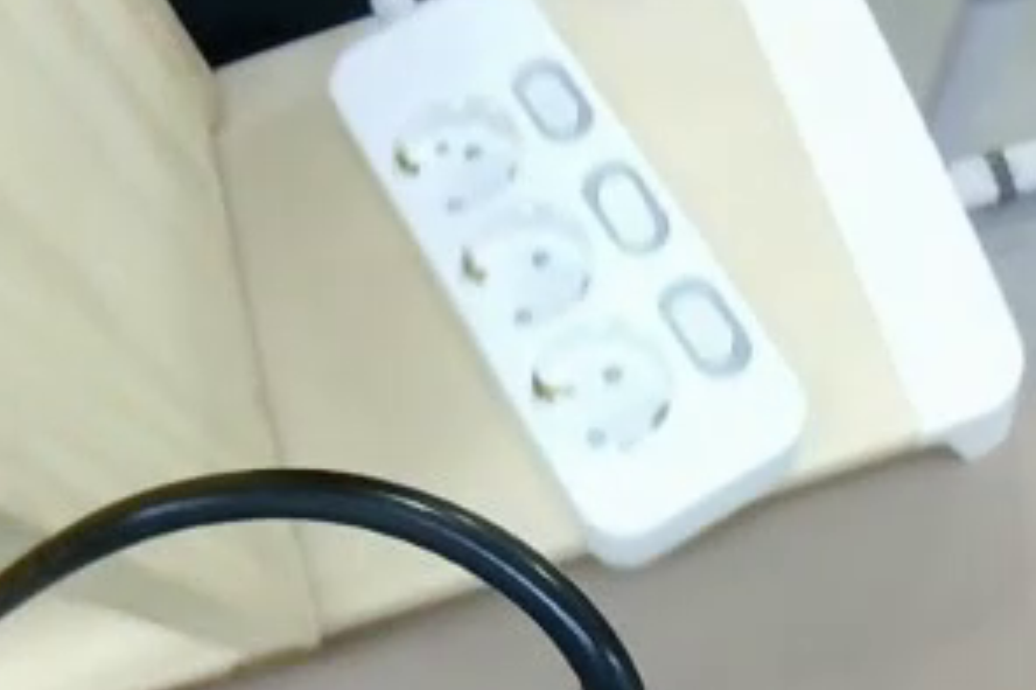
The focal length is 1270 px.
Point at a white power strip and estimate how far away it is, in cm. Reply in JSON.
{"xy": [652, 394], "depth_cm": 33.8}
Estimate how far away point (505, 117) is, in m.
0.364
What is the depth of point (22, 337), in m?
0.207
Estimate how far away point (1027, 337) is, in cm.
139.7
